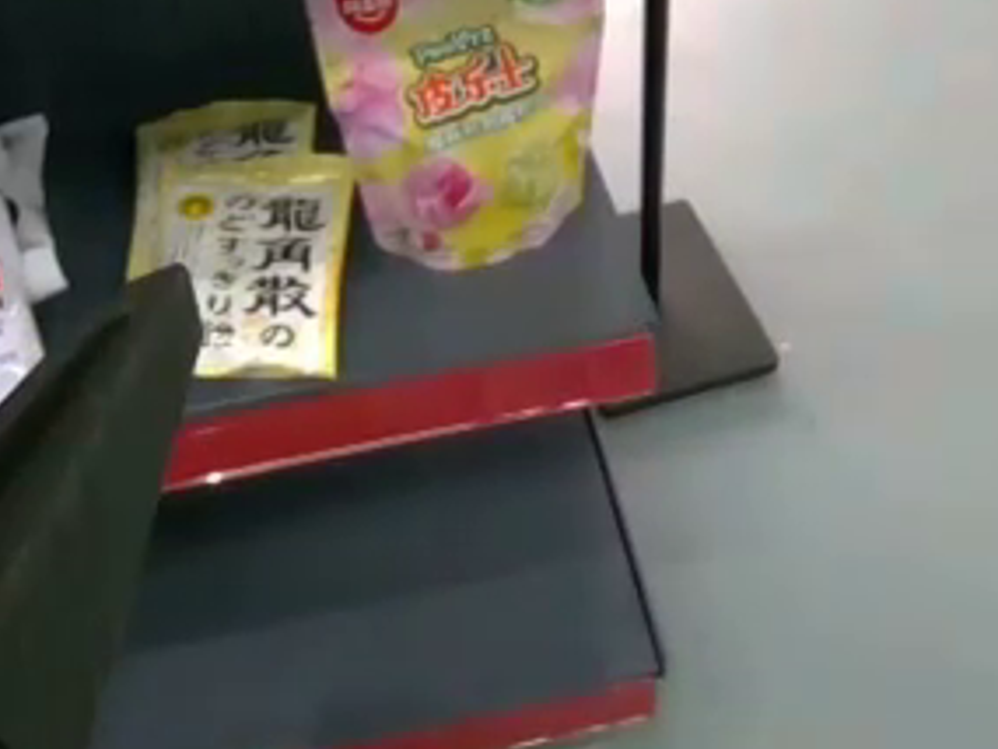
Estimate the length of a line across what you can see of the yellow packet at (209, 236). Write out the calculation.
Actual size ≈ 14.9 cm
Opposite edges: (133, 230), (346, 248)
Size in pixels = sqrt((346 - 133)^2 + (248 - 230)^2) = 214 px
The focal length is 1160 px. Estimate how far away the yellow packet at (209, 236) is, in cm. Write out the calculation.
Depth = focal length * actual size / size in pixels = 1160 * 14.9 / 214 = 80.8 cm
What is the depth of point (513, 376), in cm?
72.5
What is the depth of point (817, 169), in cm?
158.2
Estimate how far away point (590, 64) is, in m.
0.70
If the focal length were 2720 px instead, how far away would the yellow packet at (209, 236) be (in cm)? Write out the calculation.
Depth = focal length * actual size / size in pixels = 2720 * 14.9 / 214 = 189.4 cm
